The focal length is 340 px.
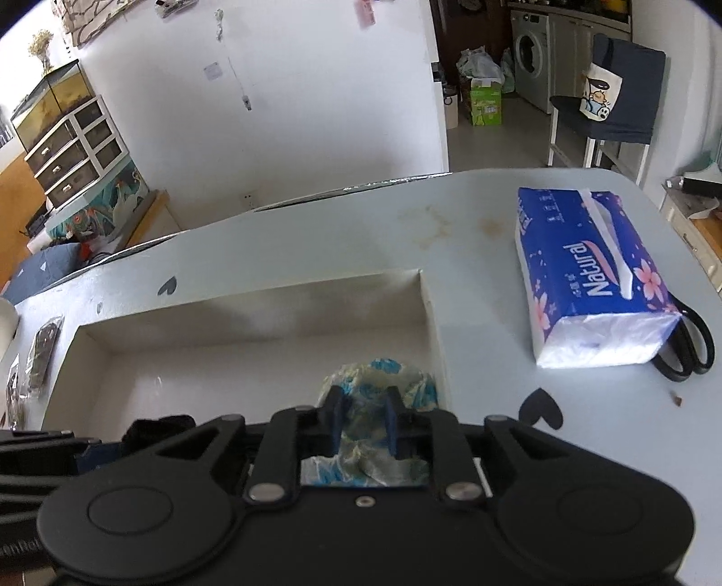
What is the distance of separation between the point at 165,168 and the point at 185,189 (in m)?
0.130

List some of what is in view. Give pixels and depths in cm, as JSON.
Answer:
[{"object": "black cloth", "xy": [158, 428], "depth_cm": 12.6}, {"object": "blue-and-white patterned soft pouch", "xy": [384, 379], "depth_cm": 13.7}, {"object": "blue tissue pack", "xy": [587, 280], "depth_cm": 14.9}]

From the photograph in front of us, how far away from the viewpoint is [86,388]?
0.233 meters

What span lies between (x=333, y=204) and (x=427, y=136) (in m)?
0.908

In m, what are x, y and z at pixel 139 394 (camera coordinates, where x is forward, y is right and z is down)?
(0.235, -0.198, 0.070)

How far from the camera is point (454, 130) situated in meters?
1.975

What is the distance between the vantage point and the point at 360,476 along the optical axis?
0.122 meters

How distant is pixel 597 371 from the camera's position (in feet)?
0.569

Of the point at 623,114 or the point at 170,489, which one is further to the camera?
the point at 623,114

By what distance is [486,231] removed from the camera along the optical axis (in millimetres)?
265

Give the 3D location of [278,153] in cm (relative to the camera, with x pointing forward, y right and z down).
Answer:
(107.5, -32.4, -57.3)

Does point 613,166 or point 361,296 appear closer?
point 361,296

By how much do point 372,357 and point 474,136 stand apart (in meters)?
2.128

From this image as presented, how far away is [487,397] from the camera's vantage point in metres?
0.185

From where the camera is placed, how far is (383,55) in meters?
0.807

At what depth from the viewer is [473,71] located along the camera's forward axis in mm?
1666

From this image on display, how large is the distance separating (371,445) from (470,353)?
10.3 centimetres

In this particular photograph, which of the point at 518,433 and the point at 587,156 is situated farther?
the point at 587,156
